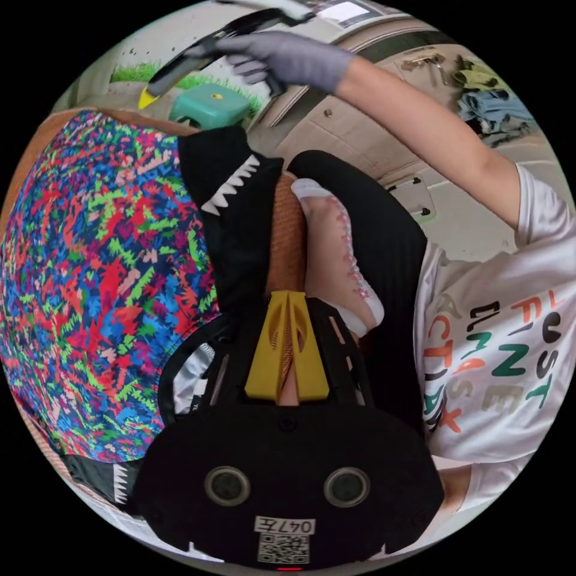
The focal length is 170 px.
Work out how far the point at (330,367) is from the camera's viewpoint.
[A] 72 cm
[B] 16 cm
[C] 7 cm
[D] 33 cm
[C] 7 cm

depth from camera for the point at (349,408)
[A] 2 cm
[B] 5 cm
[C] 1 cm
[B] 5 cm

What's the spatial distance between the point at (330,367) and the point at (309,441)?
[A] 2 cm
[B] 4 cm
[B] 4 cm

Out of the point at (266,395) and the point at (309,441), which is closer in?
[A] the point at (266,395)
[B] the point at (309,441)
[B] the point at (309,441)

Along the viewing direction, how far away is the point at (257,363)?
[A] 13 cm
[B] 2 cm
[C] 7 cm
[D] 4 cm
[C] 7 cm

Quick one: depth of the point at (312,398)?
[A] 20 cm
[B] 6 cm
[C] 11 cm
[B] 6 cm

For this image, determine the depth of the point at (242,377).
[A] 7 cm
[B] 1 cm
[C] 3 cm
[A] 7 cm

